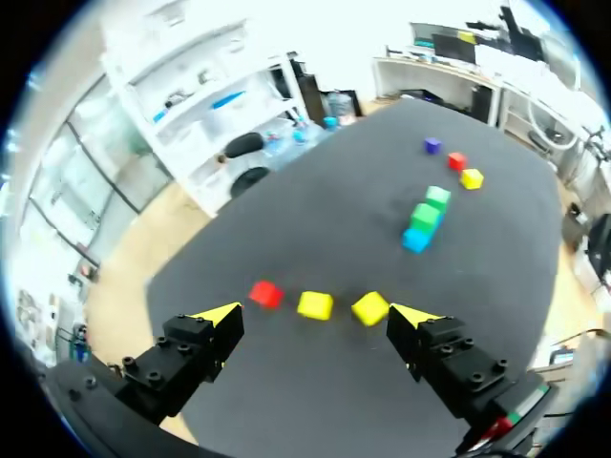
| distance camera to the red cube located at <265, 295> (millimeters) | 274 |
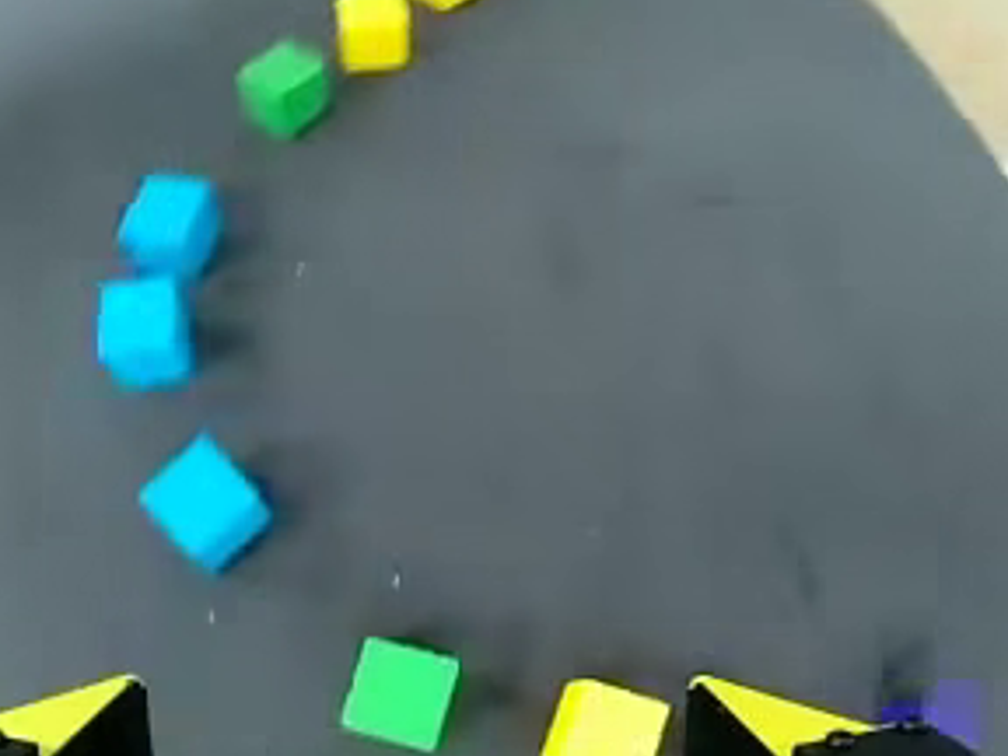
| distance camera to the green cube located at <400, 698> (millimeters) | 215 |
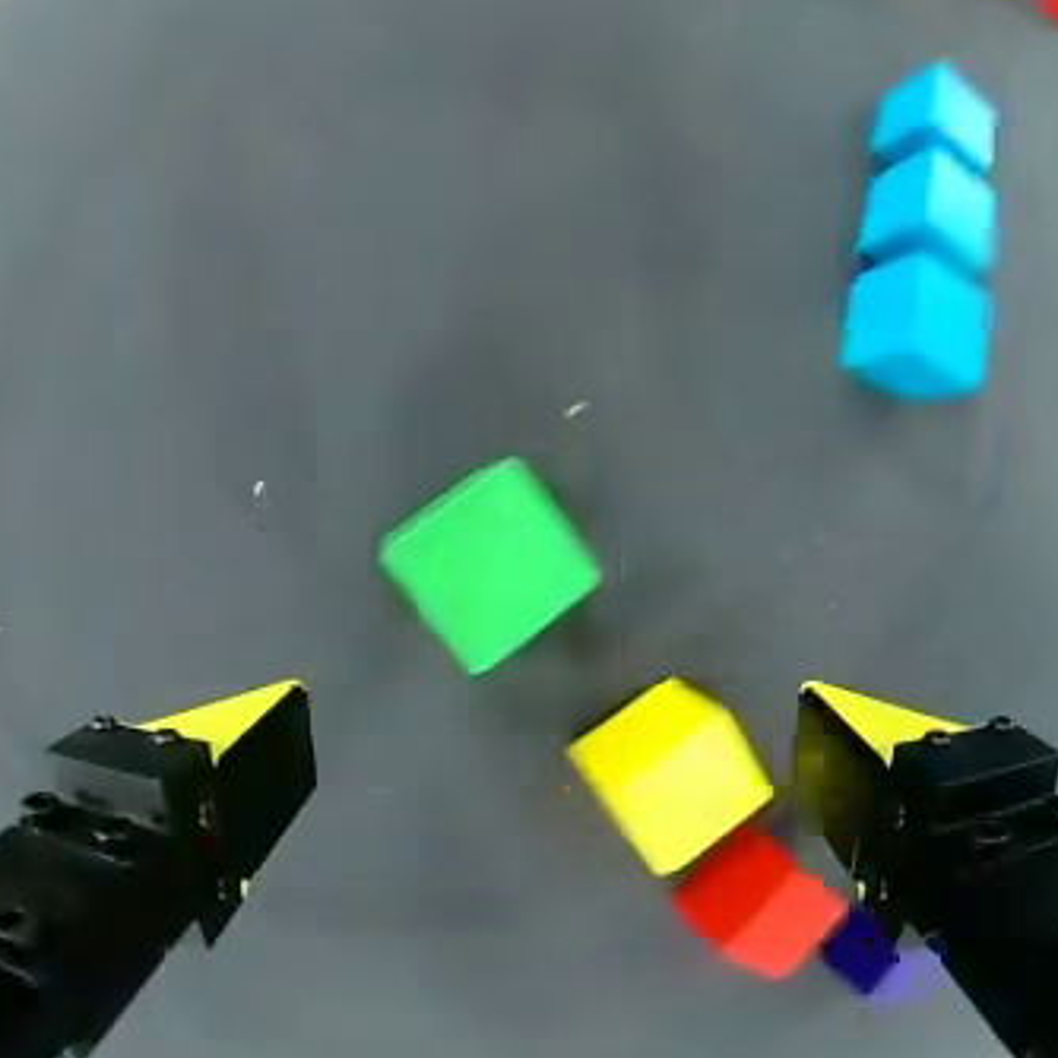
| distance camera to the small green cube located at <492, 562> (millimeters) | 122 |
